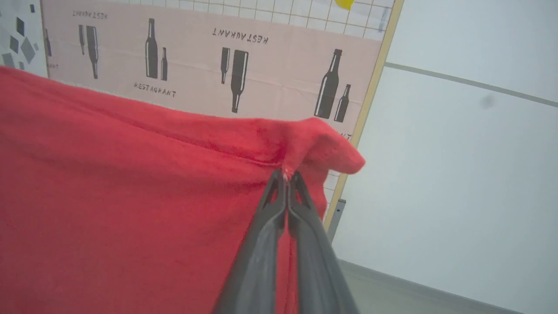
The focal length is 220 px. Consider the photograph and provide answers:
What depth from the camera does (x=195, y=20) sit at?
61.9 centimetres

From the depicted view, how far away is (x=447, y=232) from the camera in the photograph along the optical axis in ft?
2.61

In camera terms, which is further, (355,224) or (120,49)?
(355,224)

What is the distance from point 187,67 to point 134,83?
0.22 meters

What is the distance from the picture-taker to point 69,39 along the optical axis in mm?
735

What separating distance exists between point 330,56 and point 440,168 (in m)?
0.55

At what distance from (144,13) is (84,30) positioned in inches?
10.52

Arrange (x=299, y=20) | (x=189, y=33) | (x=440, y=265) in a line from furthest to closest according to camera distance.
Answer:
(x=440, y=265)
(x=189, y=33)
(x=299, y=20)

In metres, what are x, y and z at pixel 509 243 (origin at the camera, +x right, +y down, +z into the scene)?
(0.839, 0.319, 0.751)

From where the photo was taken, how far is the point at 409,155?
754mm

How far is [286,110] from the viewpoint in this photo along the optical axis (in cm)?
63.8

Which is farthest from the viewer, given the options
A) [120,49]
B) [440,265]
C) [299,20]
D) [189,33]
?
[440,265]

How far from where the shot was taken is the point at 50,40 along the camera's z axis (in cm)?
75.7

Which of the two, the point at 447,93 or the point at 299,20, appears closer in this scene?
the point at 299,20

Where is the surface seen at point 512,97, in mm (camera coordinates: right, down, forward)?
(722, -181, 638)

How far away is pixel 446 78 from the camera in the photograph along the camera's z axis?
2.193ft

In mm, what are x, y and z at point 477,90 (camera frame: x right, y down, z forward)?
(618, -205, 658)

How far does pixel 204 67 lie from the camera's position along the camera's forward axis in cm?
65.5

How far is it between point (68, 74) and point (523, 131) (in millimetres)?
1601

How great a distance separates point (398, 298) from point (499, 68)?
0.92m

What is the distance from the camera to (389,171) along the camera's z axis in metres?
0.78

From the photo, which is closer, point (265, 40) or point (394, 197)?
point (265, 40)

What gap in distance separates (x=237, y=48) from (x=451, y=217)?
0.94 metres
